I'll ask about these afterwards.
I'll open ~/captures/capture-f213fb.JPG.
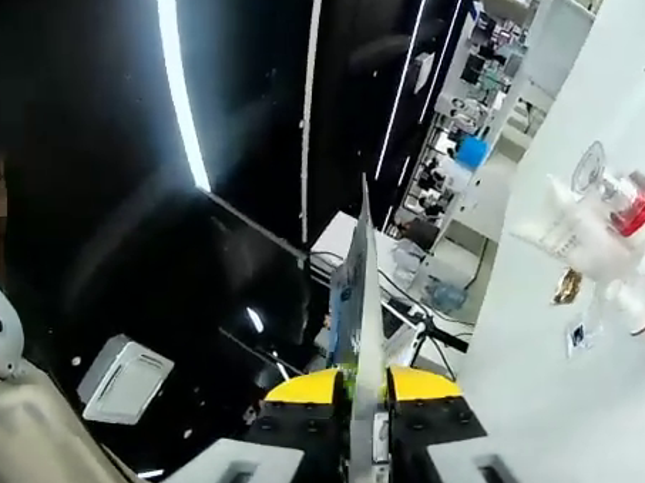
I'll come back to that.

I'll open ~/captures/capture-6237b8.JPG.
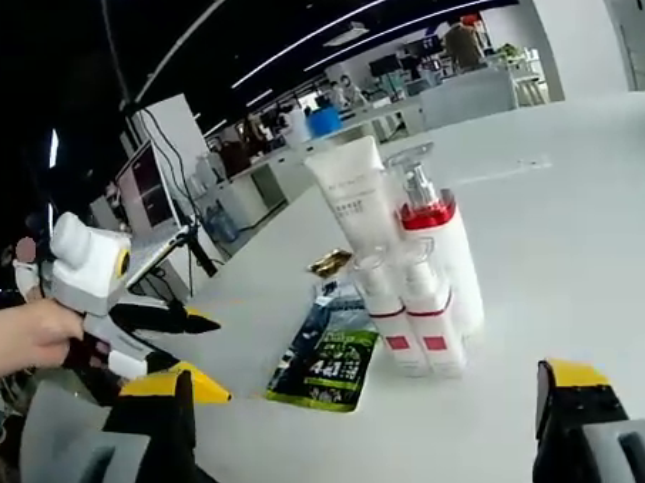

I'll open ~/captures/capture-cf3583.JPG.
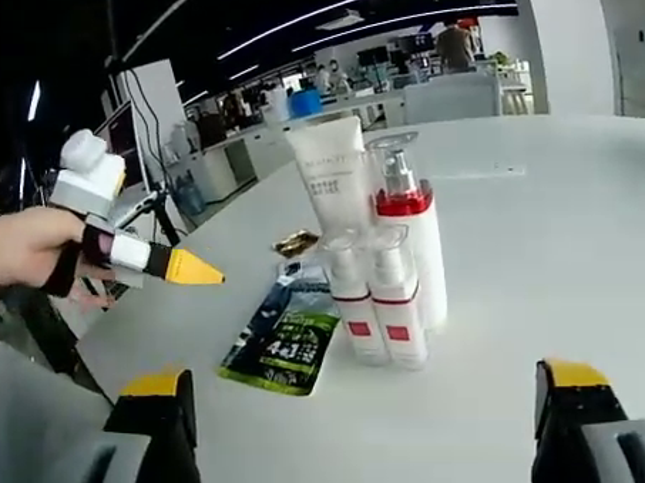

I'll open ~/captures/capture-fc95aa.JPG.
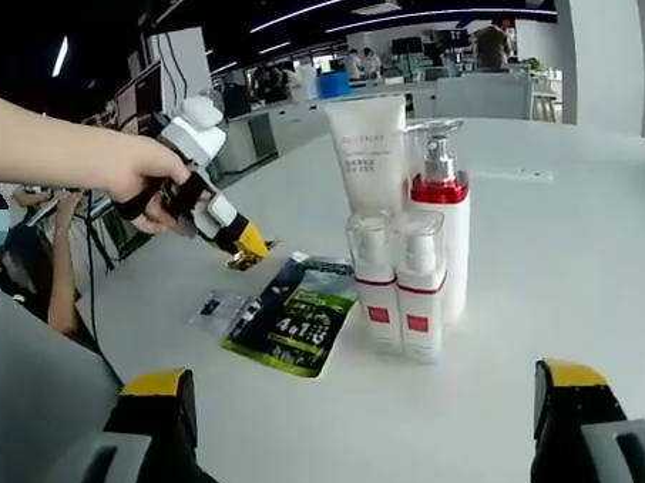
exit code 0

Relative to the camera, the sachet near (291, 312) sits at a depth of 0.29 m.
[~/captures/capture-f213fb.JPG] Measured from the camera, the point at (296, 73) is 2.62 m away.
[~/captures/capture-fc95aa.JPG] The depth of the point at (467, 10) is 3.65 m.
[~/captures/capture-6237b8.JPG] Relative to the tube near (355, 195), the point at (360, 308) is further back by 0.12 m.
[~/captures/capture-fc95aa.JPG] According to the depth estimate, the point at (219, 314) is 0.32 m from the camera.
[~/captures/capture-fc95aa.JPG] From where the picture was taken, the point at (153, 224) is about 0.30 m away.
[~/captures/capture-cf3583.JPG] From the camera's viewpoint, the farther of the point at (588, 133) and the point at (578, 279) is the point at (588, 133).
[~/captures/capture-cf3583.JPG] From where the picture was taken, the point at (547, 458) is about 0.05 m away.
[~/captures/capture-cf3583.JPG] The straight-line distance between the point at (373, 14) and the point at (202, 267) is 5.96 m.
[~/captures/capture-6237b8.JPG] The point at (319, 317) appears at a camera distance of 0.36 m.
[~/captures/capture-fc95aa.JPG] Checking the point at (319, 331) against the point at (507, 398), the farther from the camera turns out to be the point at (319, 331).
